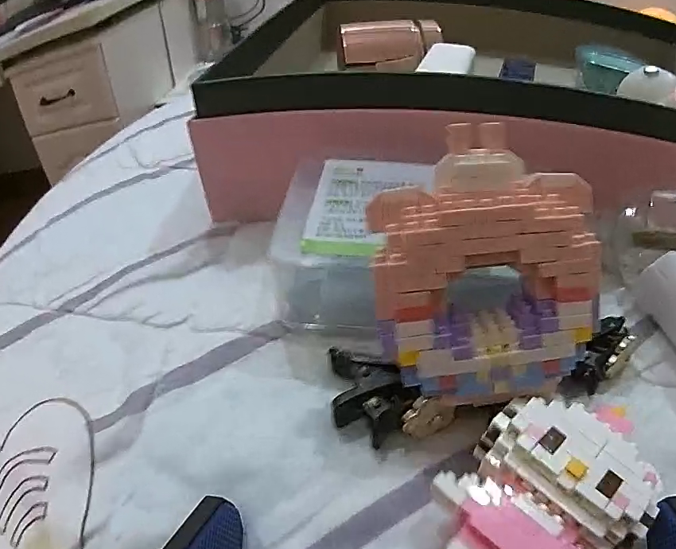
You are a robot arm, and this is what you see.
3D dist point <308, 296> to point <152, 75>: 1157 mm
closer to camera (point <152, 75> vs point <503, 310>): Point <503, 310>
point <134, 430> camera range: 128 mm
